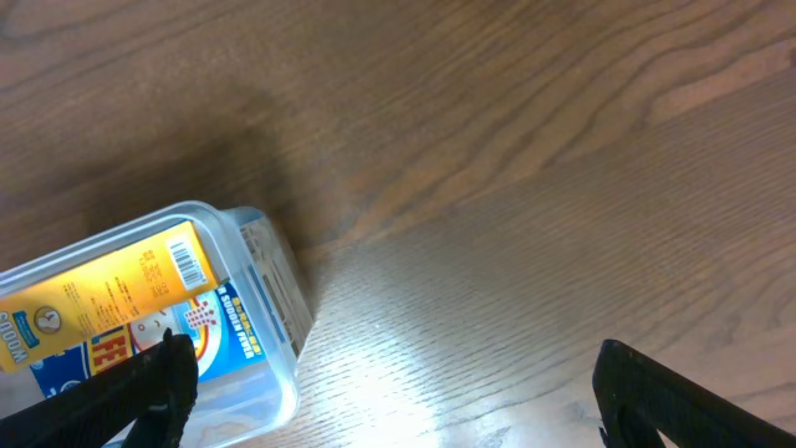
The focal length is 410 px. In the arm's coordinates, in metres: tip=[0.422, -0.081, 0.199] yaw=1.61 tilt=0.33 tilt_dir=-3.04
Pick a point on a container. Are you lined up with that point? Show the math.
Container: at (246, 402)
Going straight down, the gripper lands at: (401, 241)
Gap right in the picture ≈ -0.098 m
Gap up in the picture ≈ -0.099 m
Picture right, in the arm's axes = (cos(yaw), sin(yaw)) = (cos(1.61), sin(1.61)) = (-0.039, 0.999)
Picture up, in the arm's axes = (-sin(yaw), cos(yaw)) = (-0.999, -0.039)
Move = gap right · picture right + gap up · picture up = -0.098 · (-0.039, 0.999) + (-0.099) · (-0.999, -0.039) = (0.103, -0.094) m
Target = tip + move = (0.422, -0.081) + (0.103, -0.094) = (0.525, -0.175) m
Length of the move = √(0.103² + (-0.094)²) = 0.139 m
Lined up (within 0.02 m)? 0.139 ≥ 0.02, so no
